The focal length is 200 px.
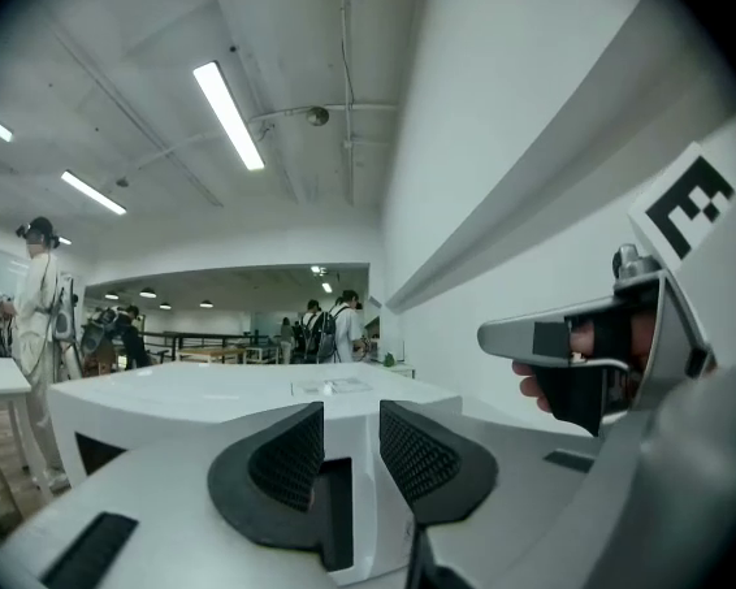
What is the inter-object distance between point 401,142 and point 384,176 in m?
0.90

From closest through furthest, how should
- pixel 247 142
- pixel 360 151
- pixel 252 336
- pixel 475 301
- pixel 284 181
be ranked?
pixel 475 301
pixel 247 142
pixel 360 151
pixel 284 181
pixel 252 336

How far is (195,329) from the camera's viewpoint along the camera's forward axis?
3.76 m

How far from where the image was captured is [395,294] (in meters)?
2.00

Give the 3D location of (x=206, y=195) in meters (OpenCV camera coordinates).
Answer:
(-2.650, -1.703, 2.485)

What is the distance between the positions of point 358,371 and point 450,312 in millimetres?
968

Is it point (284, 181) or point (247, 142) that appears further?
point (284, 181)

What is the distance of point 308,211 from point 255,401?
3.23 metres

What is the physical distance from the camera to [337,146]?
2.00 meters

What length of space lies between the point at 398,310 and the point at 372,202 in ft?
5.56

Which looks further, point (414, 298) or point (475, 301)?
point (414, 298)

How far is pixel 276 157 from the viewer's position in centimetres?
204.9

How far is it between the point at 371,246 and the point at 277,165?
68.62 inches

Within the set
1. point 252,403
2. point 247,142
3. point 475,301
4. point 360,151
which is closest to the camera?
point 252,403

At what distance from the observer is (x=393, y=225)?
6.631 ft

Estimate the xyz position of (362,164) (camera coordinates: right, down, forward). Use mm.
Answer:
(-50, -1591, 2175)

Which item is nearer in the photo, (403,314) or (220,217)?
(403,314)

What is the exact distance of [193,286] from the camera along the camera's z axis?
3.85 meters

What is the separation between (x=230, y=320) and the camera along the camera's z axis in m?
3.91

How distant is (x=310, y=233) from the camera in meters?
2.87

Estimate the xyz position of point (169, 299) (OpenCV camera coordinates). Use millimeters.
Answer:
(-5116, 65, 3681)

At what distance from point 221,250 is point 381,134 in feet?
9.50

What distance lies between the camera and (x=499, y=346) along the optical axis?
0.12 metres
